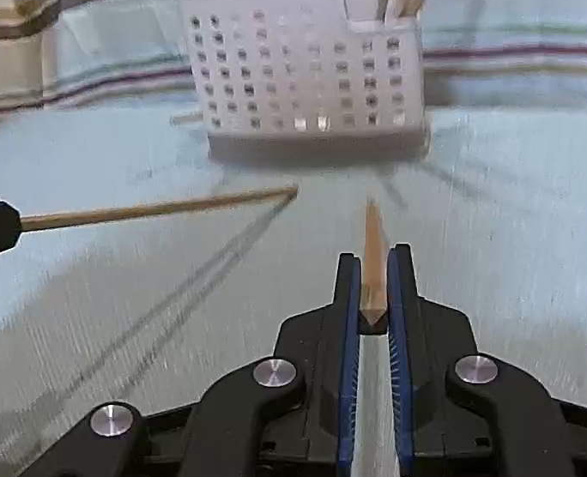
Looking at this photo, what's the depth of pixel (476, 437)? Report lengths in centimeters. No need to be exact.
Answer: It's about 7 centimeters away.
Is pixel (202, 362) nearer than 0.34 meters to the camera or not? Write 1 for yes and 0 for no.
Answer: 1
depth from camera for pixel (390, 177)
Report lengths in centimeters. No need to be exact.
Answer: Roughly 37 centimeters.
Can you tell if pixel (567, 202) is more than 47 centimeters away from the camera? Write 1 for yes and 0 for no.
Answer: 0
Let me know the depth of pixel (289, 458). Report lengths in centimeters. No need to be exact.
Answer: The camera is 7 centimeters from pixel (289, 458).
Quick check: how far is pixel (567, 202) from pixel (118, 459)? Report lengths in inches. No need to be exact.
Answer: Estimated: 12 inches.
